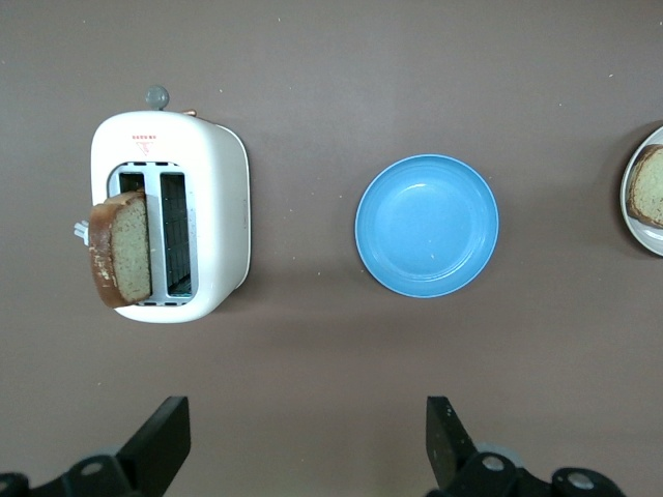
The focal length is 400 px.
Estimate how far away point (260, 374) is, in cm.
61.3
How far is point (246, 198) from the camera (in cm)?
53.5
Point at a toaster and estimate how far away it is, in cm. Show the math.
Position in the image: (188, 161)
Edge pixels: (167, 111), (175, 322)
Apparent size = √((175 - 167)² + (322 - 111)²) = 211 px
True size ≈ 21.7 cm
Depth = focal length × true size / apparent size = 400 × 21.7 / 211 = 41.1 cm
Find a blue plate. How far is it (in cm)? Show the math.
Position in the image: (427, 225)
Edge pixels: (426, 154), (426, 297)
Apparent size = 297 - 154 = 143 px
True size ≈ 19.9 cm
Depth = focal length × true size / apparent size = 400 × 19.9 / 143 = 55.7 cm
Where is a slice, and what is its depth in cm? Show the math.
Position in the image: (118, 222)
Edge pixels: (115, 195), (122, 305)
Apparent size = √((122 - 115)² + (305 - 195)²) = 110 px
True size ≈ 10.3 cm
Depth = focal length × true size / apparent size = 400 × 10.3 / 110 = 37.5 cm
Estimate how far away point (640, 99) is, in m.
0.55
